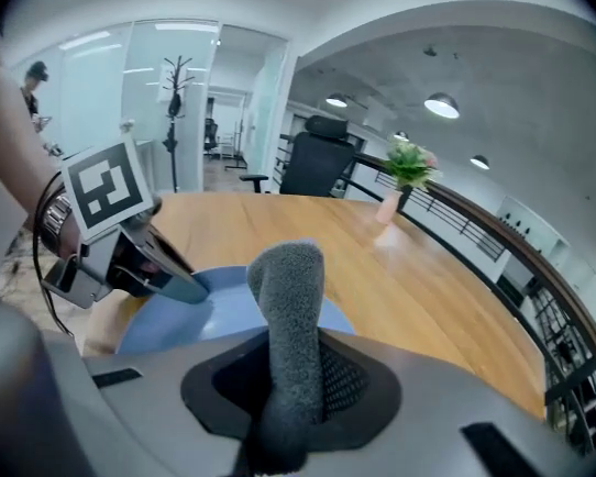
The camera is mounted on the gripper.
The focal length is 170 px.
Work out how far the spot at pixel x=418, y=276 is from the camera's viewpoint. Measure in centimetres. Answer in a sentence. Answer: In camera coordinates, the spot at pixel x=418, y=276 has a depth of 35.2 centimetres.
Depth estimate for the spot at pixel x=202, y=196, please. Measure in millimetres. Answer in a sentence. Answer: The z-distance from the camera to the spot at pixel x=202, y=196 is 433 millimetres.
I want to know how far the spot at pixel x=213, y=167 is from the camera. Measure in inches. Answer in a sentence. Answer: From the viewpoint of this photo, the spot at pixel x=213, y=167 is 141.0 inches away.
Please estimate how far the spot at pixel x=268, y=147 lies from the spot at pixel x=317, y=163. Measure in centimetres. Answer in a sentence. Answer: The spot at pixel x=268, y=147 and the spot at pixel x=317, y=163 sit about 155.0 centimetres from each other.
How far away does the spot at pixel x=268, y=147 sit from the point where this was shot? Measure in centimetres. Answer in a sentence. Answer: The spot at pixel x=268, y=147 lies at roughly 231.4 centimetres from the camera.
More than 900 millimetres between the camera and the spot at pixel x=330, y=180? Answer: yep
